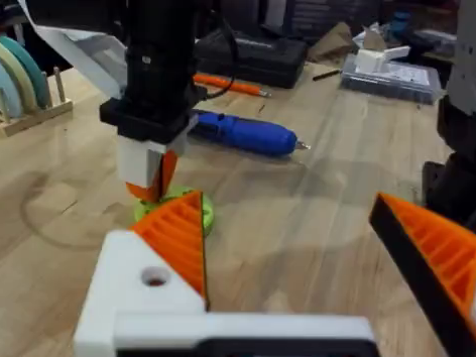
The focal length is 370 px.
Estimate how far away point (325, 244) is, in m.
0.409
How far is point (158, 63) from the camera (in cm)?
29.2
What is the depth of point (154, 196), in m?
0.393
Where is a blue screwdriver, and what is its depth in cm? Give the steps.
Location: (257, 136)
Endpoints: (247, 150), (254, 120)
Apparent span = √((254 - 247)² + (150 - 120)²) = 31 px
Physical span ≈ 4.6 cm
Distance = focal length · physical span / apparent span = 370 · 4.6 / 31 = 54.9 cm
